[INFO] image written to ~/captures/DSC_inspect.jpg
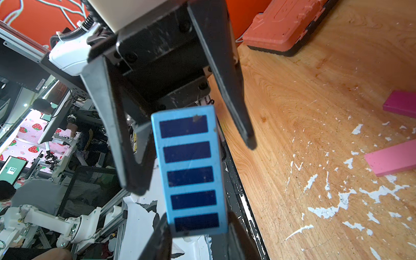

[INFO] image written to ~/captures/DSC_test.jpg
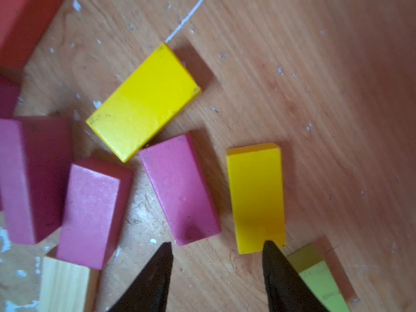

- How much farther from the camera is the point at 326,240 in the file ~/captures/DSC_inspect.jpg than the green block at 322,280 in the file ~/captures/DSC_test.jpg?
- 153mm
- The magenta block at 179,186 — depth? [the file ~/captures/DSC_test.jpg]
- 102mm
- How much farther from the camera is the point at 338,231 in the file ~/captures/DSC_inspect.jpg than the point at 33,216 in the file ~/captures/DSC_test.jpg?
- 164mm
